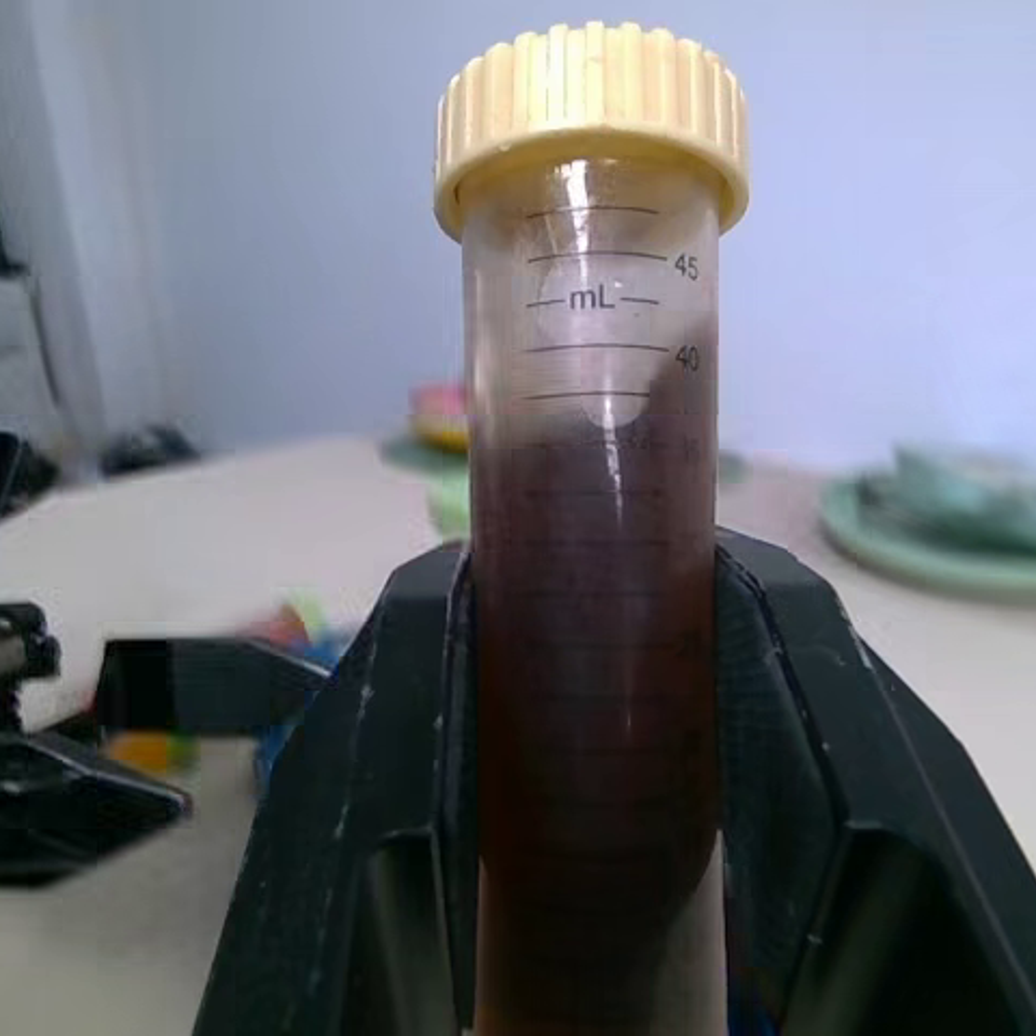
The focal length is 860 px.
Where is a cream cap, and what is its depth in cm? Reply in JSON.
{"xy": [557, 96], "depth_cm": 7.9}
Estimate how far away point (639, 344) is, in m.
0.081
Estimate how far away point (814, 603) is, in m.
0.076
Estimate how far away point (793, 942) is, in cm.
6.2
